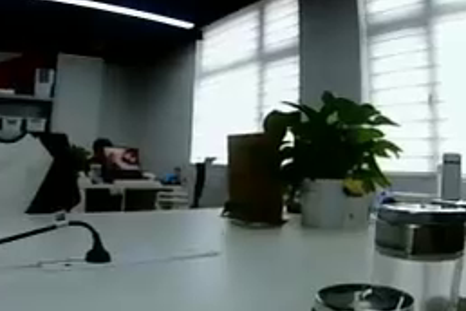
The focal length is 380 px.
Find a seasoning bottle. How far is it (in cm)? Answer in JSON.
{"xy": [419, 239], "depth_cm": 17.8}
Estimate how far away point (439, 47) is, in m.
2.208
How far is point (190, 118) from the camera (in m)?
4.665
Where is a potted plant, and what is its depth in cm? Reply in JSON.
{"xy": [331, 143], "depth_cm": 96.8}
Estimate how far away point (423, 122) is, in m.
2.359
